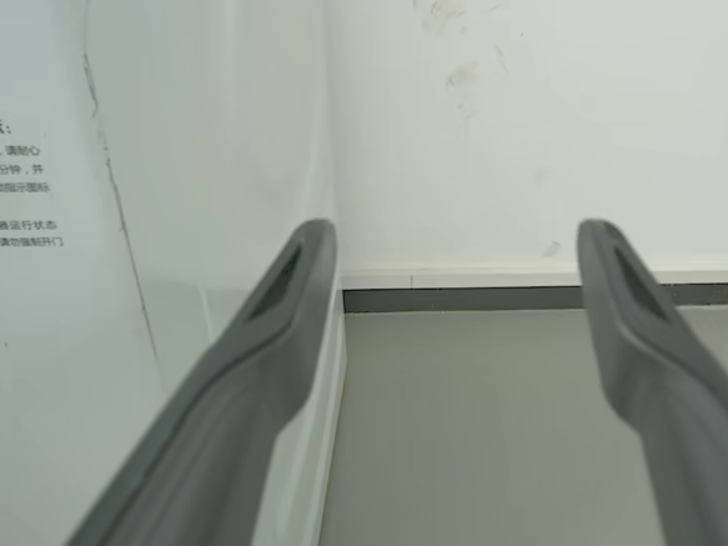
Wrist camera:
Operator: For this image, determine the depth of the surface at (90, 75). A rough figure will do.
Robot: Somewhere near 20 cm.
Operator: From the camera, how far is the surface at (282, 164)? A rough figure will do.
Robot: Close to 48 cm.
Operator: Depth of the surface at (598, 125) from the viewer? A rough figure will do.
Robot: Somewhere near 82 cm.
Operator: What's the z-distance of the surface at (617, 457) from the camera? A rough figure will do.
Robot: Roughly 72 cm from the viewpoint.
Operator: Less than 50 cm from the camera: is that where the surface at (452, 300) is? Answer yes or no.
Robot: no
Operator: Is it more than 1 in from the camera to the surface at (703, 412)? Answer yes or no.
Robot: yes
